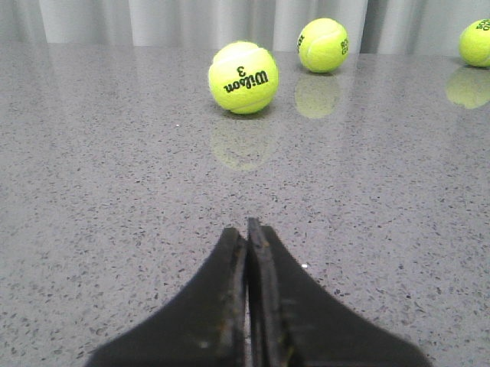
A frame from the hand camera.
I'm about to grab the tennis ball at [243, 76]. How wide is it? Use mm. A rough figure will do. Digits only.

66

